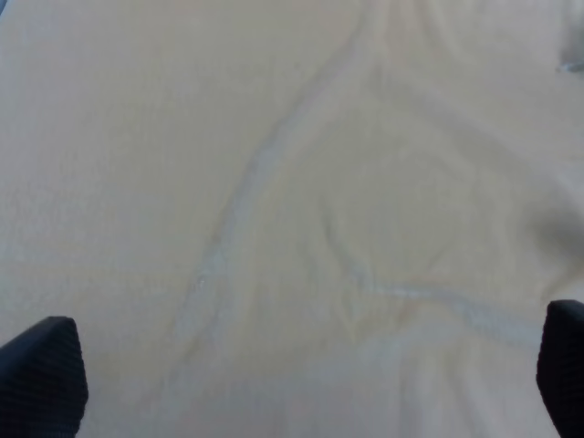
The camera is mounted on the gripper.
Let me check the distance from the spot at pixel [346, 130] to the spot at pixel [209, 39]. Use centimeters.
16.3 centimeters
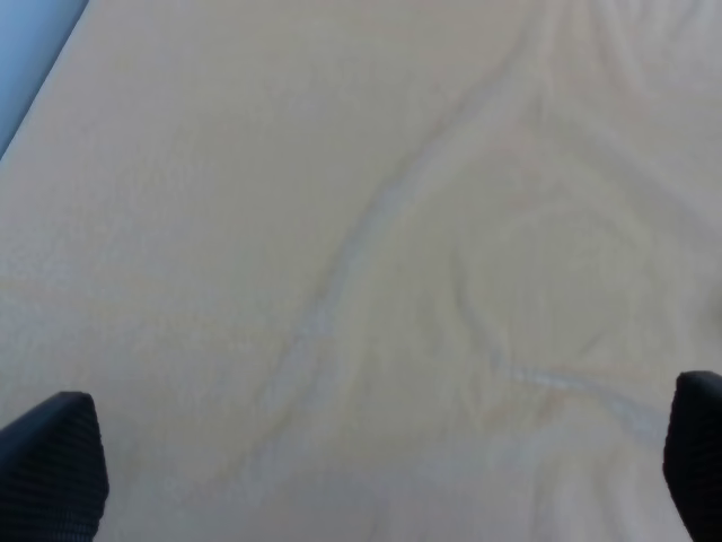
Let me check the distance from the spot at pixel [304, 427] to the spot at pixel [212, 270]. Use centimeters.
11.5 centimeters
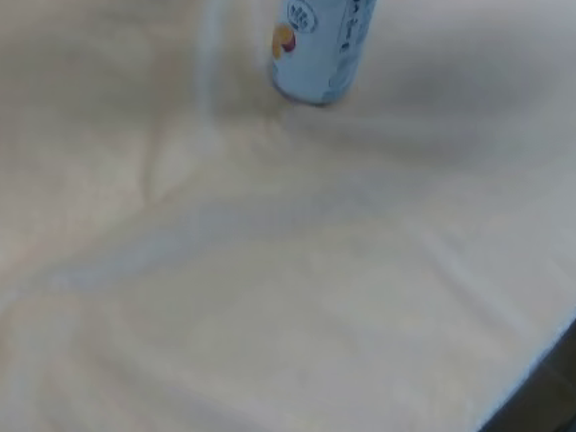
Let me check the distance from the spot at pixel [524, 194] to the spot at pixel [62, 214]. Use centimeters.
24.9 centimeters
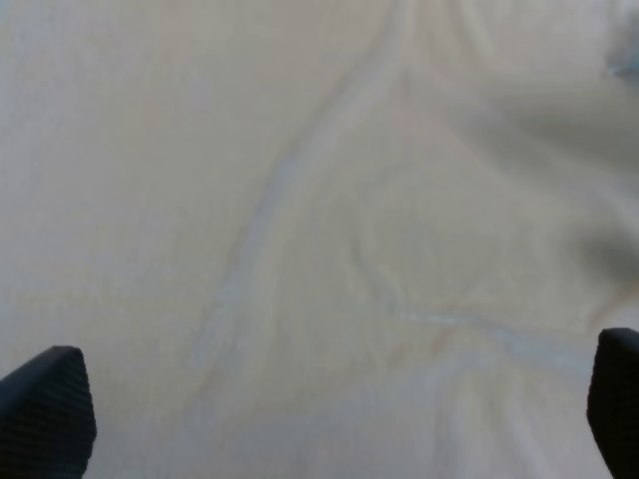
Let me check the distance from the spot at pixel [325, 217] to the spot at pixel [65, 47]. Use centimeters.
26.9 centimeters
